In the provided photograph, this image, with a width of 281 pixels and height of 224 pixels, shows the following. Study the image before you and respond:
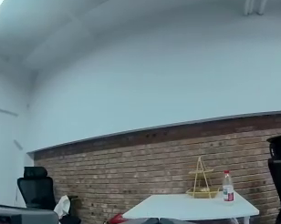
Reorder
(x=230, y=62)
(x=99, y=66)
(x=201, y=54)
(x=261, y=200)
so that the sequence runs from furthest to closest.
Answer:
(x=99, y=66) → (x=201, y=54) → (x=230, y=62) → (x=261, y=200)

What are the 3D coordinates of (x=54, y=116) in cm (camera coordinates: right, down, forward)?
(-133.7, 0.7, 204.6)

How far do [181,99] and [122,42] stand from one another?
1.222 metres

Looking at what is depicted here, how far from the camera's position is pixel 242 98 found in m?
1.094

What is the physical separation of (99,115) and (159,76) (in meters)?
0.795

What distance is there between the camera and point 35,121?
2.277 metres

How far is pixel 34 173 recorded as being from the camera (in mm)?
1491

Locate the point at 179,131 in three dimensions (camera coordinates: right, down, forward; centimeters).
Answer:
(38.6, 18.7, 133.8)

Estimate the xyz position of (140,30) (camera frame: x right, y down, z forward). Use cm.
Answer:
(-1.3, -111.9, 187.4)

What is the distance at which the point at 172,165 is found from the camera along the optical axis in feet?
4.057

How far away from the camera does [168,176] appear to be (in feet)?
3.974

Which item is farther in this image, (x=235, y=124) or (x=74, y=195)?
(x=74, y=195)

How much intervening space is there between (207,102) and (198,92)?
13.4 centimetres

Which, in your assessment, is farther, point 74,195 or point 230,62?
point 74,195

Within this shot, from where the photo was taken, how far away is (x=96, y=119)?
1.642 m

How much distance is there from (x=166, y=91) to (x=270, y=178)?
51.97 inches

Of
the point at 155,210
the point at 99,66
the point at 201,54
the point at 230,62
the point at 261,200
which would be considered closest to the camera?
the point at 155,210

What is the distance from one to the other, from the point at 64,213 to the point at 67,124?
1190 millimetres

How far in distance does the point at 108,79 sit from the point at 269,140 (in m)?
1.760

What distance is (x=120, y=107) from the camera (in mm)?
1554

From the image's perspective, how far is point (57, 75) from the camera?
240.7cm

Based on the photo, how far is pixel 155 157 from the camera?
133.6 cm

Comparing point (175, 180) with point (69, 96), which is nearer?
point (175, 180)
